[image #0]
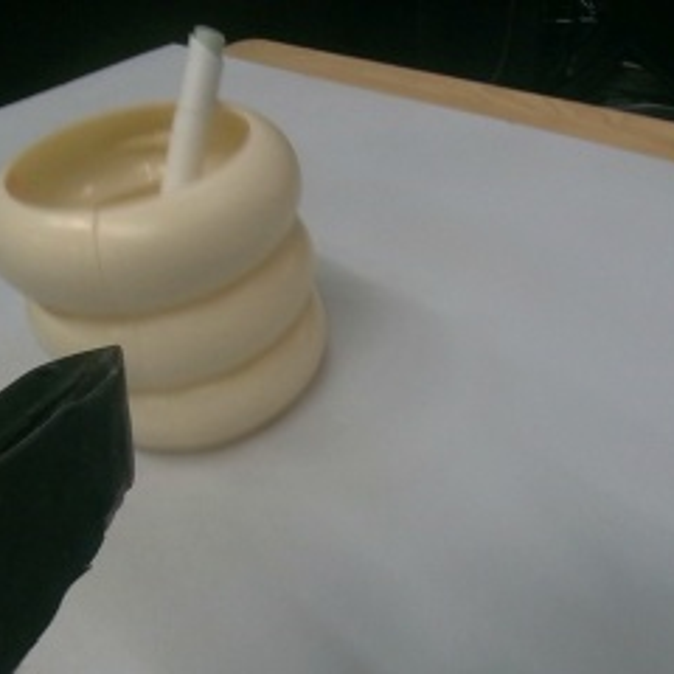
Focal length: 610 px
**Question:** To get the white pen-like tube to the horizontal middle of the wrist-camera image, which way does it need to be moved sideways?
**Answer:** Right

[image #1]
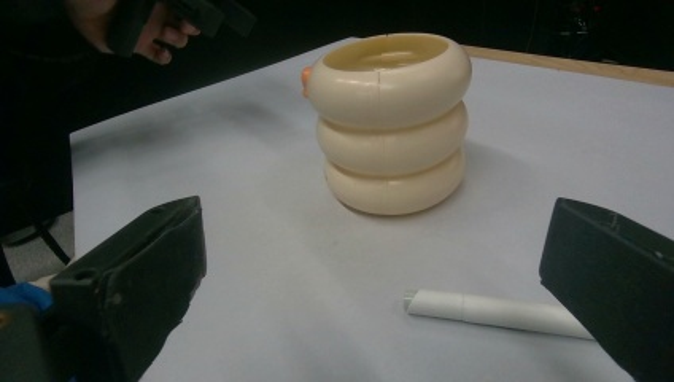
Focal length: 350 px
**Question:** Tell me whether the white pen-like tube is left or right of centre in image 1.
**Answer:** Right

